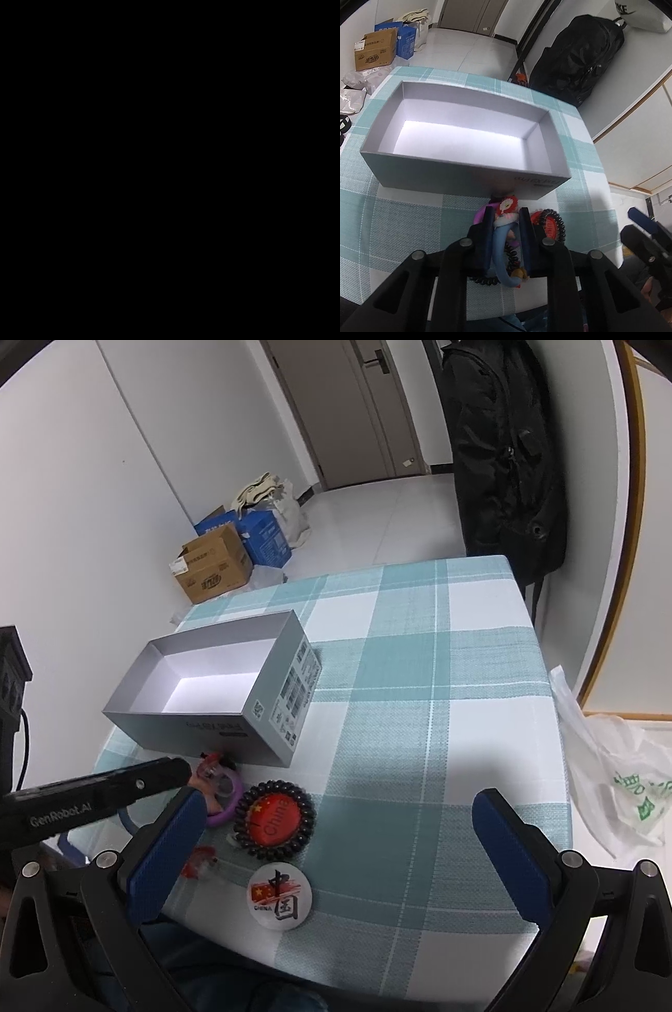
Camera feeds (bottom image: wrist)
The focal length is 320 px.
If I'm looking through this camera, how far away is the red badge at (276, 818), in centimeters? I'd estimate 18.1cm.
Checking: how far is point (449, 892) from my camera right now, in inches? The depth is 5.0in.
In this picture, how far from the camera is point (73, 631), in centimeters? That's 77.9cm.
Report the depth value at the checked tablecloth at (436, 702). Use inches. 8.2in, roughly.
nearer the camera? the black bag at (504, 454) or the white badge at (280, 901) I'd say the white badge.
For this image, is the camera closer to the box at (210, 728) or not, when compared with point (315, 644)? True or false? True
